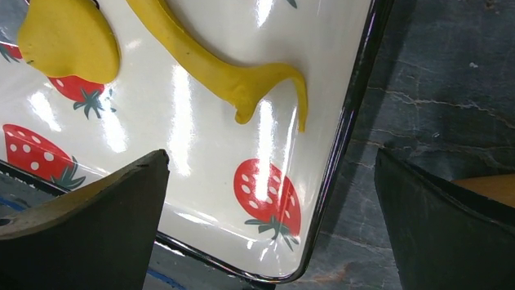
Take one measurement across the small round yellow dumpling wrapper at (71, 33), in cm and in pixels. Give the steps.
Physical span ≈ 4.7 cm
Opposite edges: (21, 26), (115, 39)
Apparent span = √((115 − 21)² + (39 − 26)²) = 95 px
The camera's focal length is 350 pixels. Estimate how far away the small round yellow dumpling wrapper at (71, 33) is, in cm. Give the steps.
Depth = focal length × physical span ÷ apparent span = 350 × 4.7 ÷ 95 = 17.3 cm
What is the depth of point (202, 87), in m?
0.163
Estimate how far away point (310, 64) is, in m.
0.133
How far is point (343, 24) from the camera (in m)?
0.116
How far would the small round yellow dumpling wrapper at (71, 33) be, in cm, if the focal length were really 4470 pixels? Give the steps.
Depth = focal length × physical span ÷ apparent span = 4470 × 4.7 ÷ 95 = 221.1 cm
